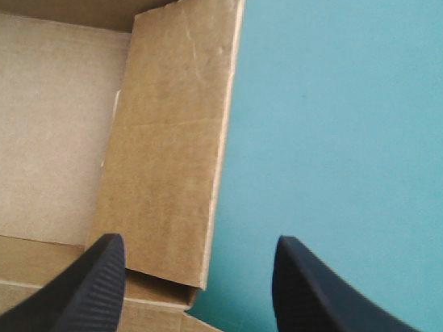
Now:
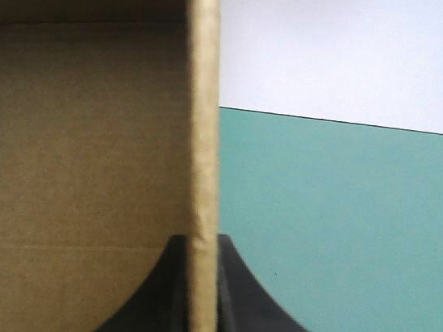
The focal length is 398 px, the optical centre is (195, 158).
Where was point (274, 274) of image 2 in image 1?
[293, 95]
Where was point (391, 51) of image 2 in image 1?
out of view
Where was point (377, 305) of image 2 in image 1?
[423, 138]
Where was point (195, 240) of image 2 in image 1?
moved
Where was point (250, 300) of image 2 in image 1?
on the gripper
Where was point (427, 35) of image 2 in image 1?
out of view
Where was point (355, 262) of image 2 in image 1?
[402, 84]
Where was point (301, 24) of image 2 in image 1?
out of view
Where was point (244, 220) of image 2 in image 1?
[256, 23]
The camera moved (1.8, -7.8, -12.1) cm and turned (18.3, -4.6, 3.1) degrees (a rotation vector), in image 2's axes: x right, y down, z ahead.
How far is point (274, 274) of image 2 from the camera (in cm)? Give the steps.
In image 1: (293, 95)
Lens distortion: small
Corrected for the turn = (293, 95) rotated by (-18.3, 4.6, -3.1) degrees = (328, 217)
Shift in y = 217 − 274 = -57 px
Pixels from centre = 217 − 158 = 59 px
Depth = (focal length × move down − pixels from centre × move ahead) / shift = (398 × (-7.8) − 59 × (-12.1)) / (-57) = (-3104.4 − (-713.9)) / (-57) = -2390.5 / (-57) = 41.9 cm
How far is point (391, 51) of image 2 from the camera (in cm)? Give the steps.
In image 1: out of view, so can't triangulate
Estimated depth ≈ 54.8 cm
